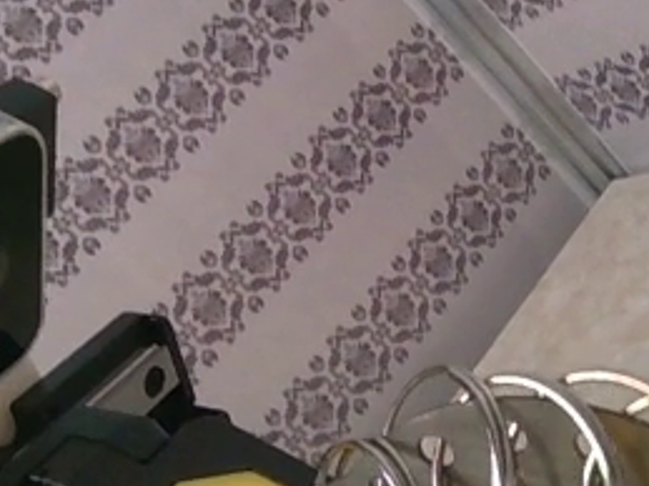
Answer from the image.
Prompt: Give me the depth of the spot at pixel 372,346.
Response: 888 millimeters

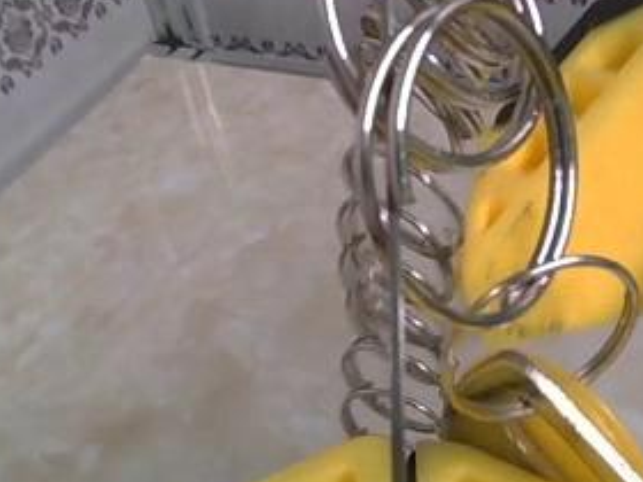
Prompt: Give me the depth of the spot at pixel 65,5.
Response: 760 millimeters

